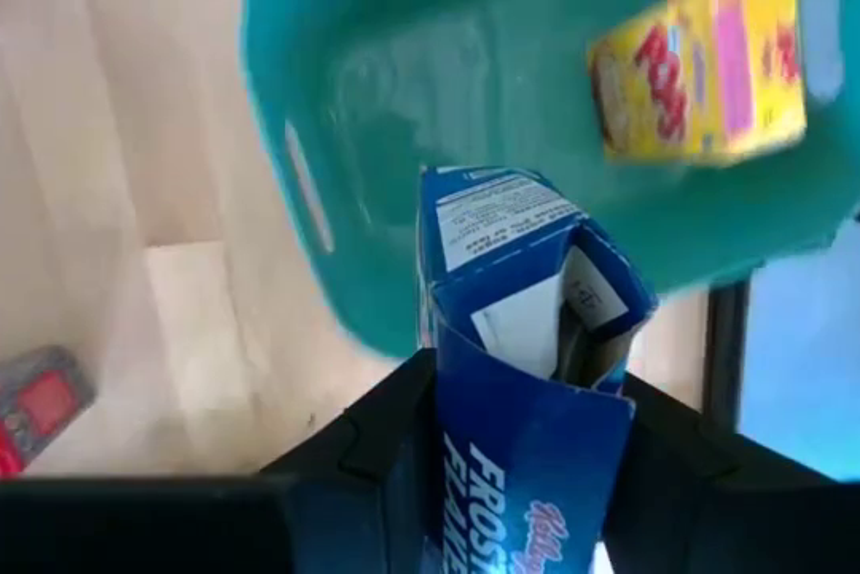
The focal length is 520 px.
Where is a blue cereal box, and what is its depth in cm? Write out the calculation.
Position in the image: (535, 297)
Edges: (437, 371), (625, 366)
Size in pixels = √((625 − 437)² + (371 − 366)²) = 188 px
Real size ≈ 2.8 cm
Distance from the camera = focal length × real size ÷ size in pixels = 520 × 2.8 ÷ 188 = 7.7 cm
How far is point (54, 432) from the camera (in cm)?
29.2
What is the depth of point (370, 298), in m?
0.25
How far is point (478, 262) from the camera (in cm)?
8.0
